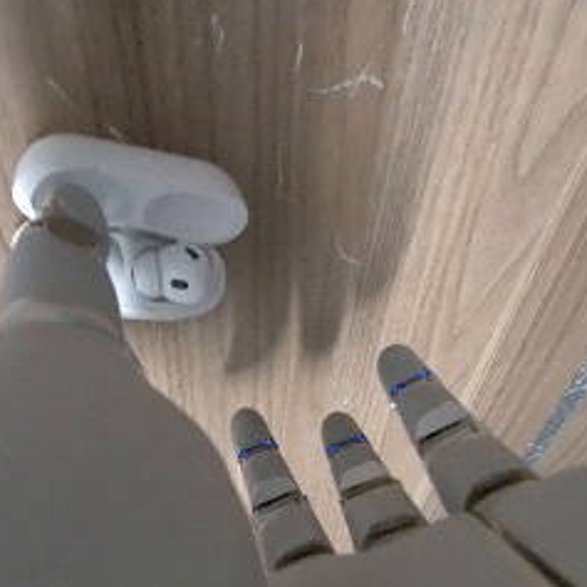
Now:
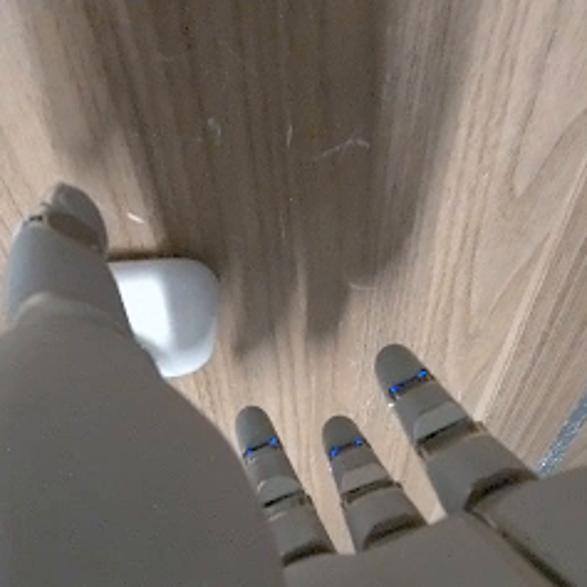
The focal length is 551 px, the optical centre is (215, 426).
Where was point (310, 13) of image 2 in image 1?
out of view
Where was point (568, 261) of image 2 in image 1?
[557, 260]
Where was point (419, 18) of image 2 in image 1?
out of view
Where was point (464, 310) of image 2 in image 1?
[452, 304]
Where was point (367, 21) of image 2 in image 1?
out of view
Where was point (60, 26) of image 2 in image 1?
out of view
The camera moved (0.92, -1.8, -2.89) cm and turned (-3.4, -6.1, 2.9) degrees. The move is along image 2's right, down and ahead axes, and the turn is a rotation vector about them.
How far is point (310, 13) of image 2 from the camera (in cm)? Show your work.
Match in image 1: out of view, so can't triangulate
Depth by eye ≈ 14.0 cm
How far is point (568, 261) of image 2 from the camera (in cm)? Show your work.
Match in image 1: (557, 260)
Lens distortion: small, but non-square pixels can throw off triangulation
Depth by eye ≈ 23.3 cm
